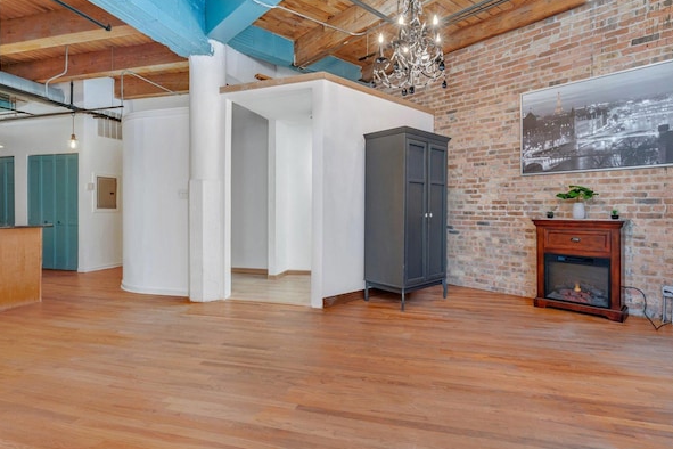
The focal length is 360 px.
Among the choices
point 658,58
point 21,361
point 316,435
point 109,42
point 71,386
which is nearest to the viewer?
point 316,435

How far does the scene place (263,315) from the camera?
4.20m

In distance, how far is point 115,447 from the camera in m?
1.85

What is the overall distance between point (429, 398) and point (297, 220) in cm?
487

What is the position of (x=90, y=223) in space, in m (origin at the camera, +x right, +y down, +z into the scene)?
(-5.02, -0.02, 7.57)

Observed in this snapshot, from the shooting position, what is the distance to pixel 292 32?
5.59 meters

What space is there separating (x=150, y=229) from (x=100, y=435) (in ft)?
12.5

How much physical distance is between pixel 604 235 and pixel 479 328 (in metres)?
1.73

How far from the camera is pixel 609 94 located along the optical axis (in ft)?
13.3

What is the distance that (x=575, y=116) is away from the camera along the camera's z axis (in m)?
4.34

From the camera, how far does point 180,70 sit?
705 centimetres

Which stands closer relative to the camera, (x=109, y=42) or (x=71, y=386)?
(x=71, y=386)

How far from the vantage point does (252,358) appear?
2.94 m

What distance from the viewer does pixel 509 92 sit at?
4.97 metres

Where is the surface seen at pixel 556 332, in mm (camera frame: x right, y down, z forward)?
(2143, 1046, 3526)

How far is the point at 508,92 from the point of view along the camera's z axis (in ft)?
16.3

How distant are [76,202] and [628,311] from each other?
9.38 meters

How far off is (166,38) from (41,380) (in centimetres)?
362

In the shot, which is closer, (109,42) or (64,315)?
(64,315)

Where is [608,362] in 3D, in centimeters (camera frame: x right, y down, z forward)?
(210, 107, 279)

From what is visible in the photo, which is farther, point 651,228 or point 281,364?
point 651,228

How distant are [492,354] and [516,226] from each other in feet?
8.39

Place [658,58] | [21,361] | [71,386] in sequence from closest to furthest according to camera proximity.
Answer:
[71,386] → [21,361] → [658,58]
